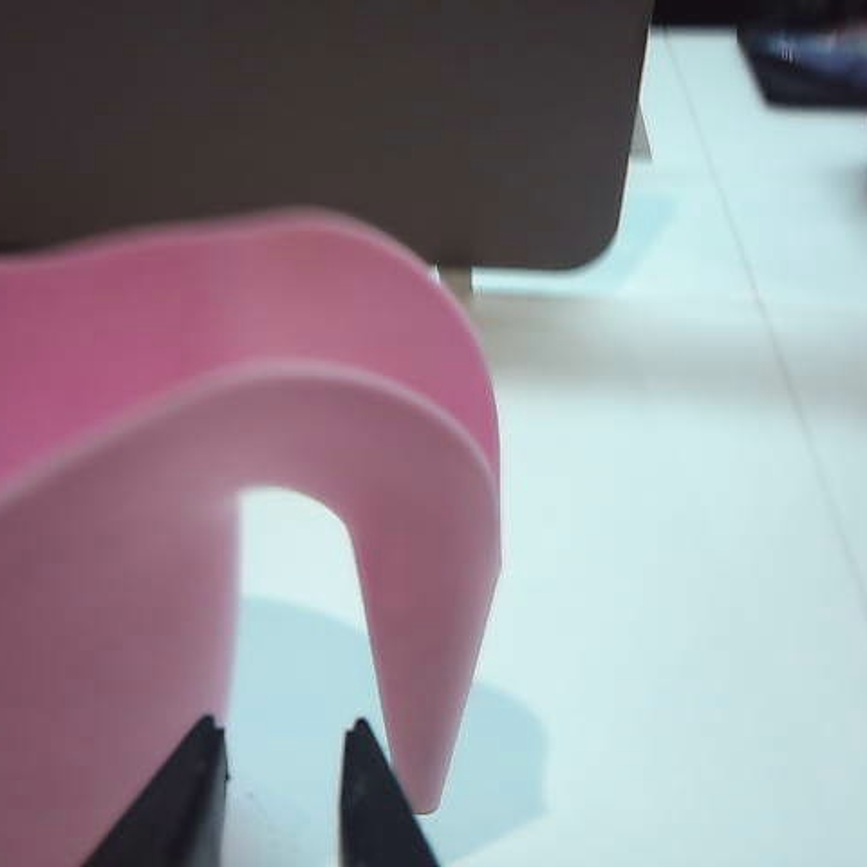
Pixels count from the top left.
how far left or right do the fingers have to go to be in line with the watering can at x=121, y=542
That's 32 mm to the left.

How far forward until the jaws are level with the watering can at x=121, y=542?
I'd say 42 mm.

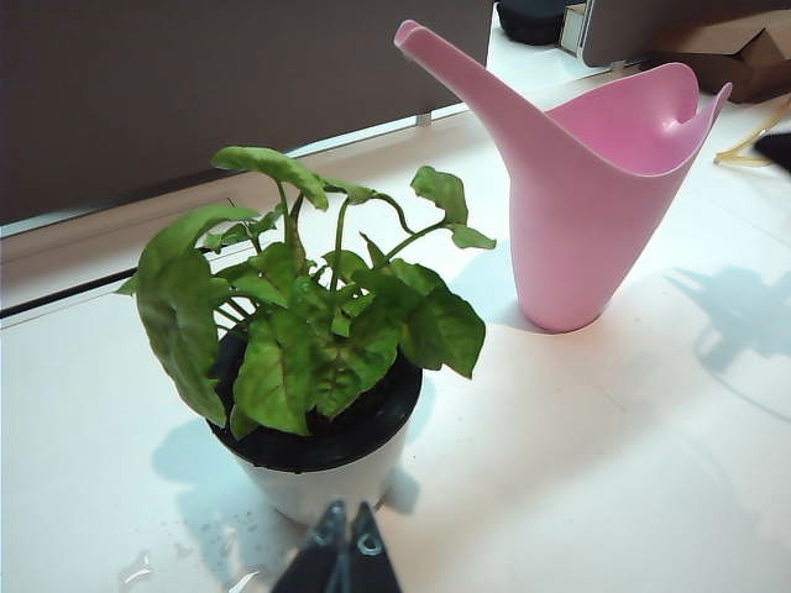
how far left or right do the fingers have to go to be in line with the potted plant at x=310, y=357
That's 35 mm to the left.

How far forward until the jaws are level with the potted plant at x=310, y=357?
I'd say 142 mm.

